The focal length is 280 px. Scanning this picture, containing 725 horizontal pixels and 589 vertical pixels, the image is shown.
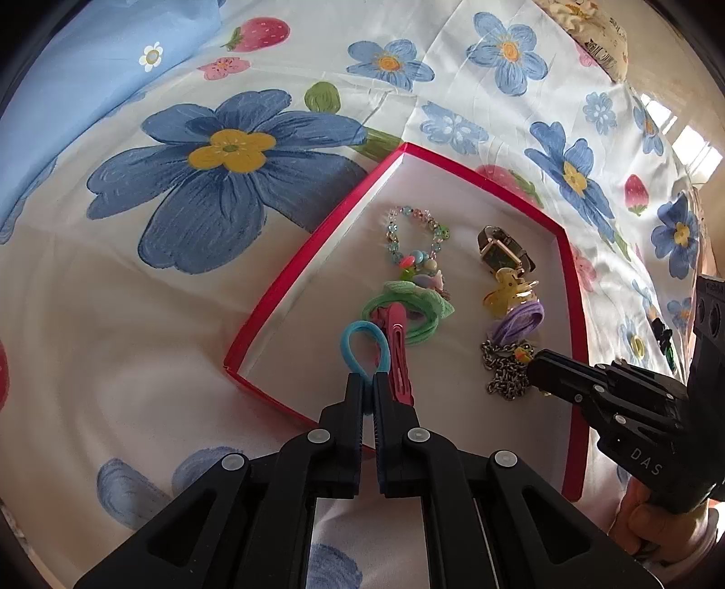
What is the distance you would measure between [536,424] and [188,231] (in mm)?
273

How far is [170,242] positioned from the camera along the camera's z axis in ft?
0.488

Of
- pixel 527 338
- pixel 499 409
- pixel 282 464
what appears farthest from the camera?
pixel 527 338

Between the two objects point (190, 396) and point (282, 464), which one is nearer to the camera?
point (282, 464)

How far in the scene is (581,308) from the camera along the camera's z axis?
0.190 meters

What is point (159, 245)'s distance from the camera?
144 millimetres

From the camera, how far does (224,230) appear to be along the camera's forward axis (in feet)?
0.545

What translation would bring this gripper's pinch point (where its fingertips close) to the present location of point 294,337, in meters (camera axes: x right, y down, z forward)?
(-0.040, -0.020, 0.021)

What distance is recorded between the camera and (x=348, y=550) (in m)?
0.082

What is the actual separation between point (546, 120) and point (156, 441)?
693mm

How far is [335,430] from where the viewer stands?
0.277 feet

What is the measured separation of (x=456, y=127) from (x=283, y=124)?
25.5 cm

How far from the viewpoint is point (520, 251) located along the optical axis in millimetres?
239

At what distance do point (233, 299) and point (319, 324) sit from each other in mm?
52

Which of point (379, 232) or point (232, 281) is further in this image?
point (379, 232)

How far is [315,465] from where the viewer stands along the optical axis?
0.231ft

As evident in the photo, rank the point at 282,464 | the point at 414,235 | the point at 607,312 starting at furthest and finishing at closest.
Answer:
the point at 607,312, the point at 414,235, the point at 282,464

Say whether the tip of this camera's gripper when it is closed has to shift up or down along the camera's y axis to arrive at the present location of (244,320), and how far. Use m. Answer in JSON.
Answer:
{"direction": "up", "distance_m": 0.030}

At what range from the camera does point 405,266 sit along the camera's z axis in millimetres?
188

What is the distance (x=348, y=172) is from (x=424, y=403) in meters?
0.197

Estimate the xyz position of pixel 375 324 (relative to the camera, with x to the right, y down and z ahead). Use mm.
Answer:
(4, 8, 157)

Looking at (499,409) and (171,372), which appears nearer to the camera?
(171,372)

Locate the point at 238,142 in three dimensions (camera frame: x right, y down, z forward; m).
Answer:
(-0.124, -0.162, 0.213)

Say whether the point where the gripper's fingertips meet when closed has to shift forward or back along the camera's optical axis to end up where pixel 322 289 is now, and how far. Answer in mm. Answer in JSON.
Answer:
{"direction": "forward", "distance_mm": 41}

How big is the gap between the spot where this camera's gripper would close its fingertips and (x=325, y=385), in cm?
2.5

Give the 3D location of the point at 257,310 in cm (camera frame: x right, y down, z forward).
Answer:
(-5.3, 0.0, 12.9)

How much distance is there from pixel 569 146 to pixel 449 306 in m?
0.570
